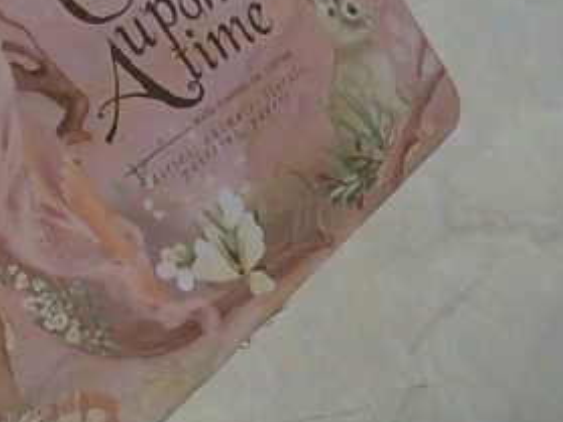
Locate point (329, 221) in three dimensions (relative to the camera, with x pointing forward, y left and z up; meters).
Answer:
(0.252, -0.015, -0.003)

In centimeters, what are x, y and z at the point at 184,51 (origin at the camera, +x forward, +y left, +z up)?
(23.0, 2.8, 4.7)

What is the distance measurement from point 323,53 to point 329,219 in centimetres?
5.6

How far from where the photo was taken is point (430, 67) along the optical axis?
294 mm

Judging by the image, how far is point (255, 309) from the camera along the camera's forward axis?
22.8cm

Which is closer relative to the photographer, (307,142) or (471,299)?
(307,142)

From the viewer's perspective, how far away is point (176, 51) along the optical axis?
0.748ft

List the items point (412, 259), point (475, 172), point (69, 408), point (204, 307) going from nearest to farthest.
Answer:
1. point (69, 408)
2. point (204, 307)
3. point (412, 259)
4. point (475, 172)

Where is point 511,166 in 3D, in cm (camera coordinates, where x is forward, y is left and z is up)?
(44.6, -12.5, 2.5)

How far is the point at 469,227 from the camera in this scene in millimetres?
416

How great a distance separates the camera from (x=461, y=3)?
44.9 centimetres

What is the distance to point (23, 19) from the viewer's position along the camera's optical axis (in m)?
0.202

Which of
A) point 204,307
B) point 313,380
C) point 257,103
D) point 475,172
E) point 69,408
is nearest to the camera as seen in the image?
point 69,408

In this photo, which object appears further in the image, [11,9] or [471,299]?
[471,299]

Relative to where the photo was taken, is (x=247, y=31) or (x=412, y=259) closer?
(x=247, y=31)

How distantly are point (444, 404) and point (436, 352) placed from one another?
2.4 cm

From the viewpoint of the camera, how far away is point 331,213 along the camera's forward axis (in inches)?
9.96

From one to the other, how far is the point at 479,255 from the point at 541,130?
99mm

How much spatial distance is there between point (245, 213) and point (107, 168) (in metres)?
0.045

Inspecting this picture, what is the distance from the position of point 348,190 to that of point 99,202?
3.44 inches

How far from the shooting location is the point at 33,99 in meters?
0.199

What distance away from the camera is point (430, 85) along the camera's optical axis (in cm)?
29.2

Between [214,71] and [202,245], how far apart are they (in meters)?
0.053
